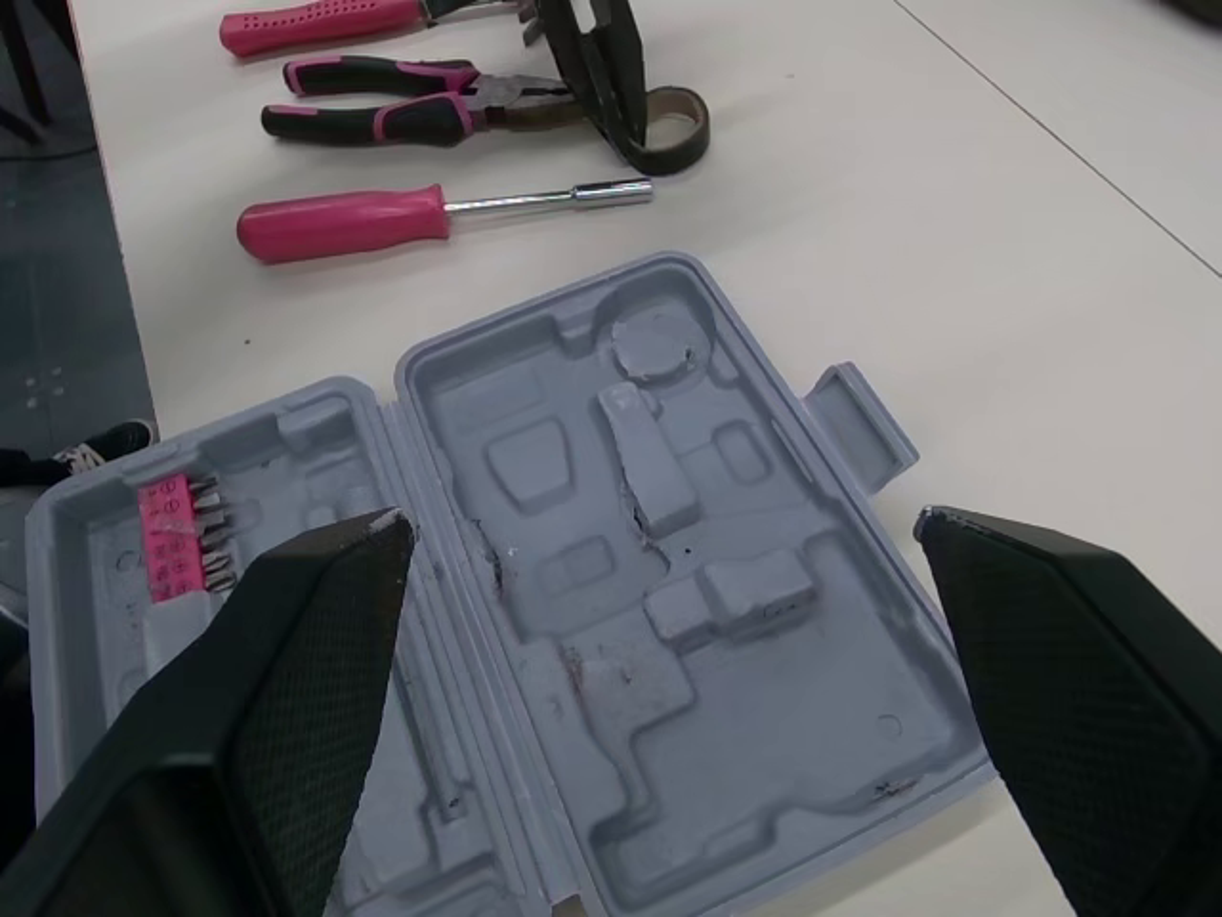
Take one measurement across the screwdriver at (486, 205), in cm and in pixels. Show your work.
True size ≈ 16.8 cm
Edges: (239, 237), (652, 185)
Apparent size = sqrt((652 - 239)^2 + (237 - 185)^2) = 416 px
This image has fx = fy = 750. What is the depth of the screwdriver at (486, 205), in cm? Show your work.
Distance from the camera = focal length * true size / apparent size = 750 * 16.8 / 416 = 30.3 cm
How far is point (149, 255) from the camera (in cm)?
32.1
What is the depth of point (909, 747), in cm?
19.7
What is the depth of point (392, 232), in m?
0.302
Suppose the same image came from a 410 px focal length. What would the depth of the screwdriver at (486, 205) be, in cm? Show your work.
Distance from the camera = focal length * true size / apparent size = 410 * 16.8 / 416 = 16.6 cm
